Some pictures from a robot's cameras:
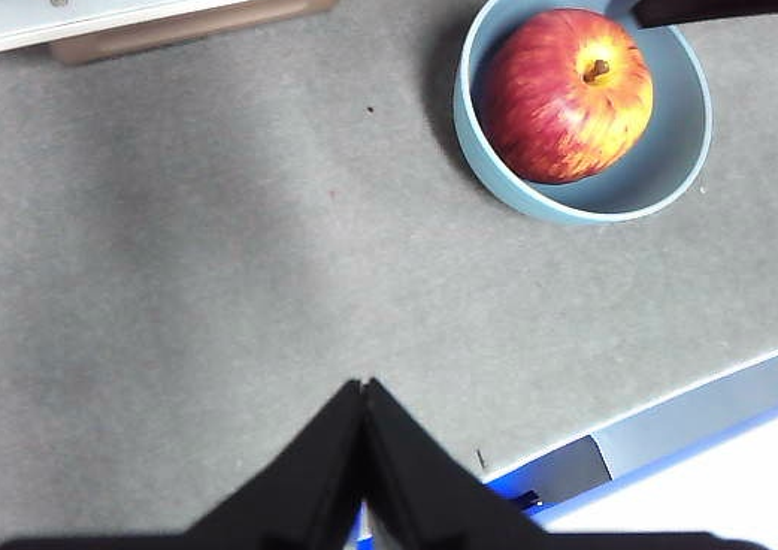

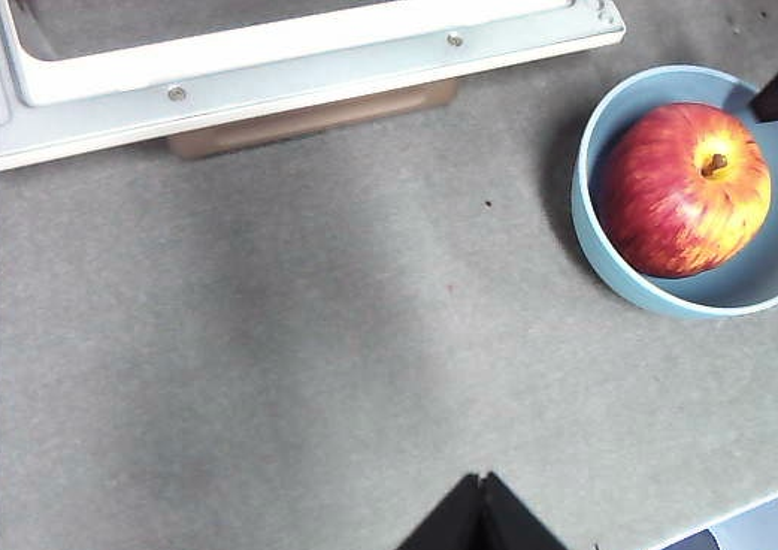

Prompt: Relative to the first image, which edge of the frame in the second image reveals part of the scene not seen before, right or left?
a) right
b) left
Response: b)

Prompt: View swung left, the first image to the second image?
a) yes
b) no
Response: a)

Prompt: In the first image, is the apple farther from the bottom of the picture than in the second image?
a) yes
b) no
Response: a)

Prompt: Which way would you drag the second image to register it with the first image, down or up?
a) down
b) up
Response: b)

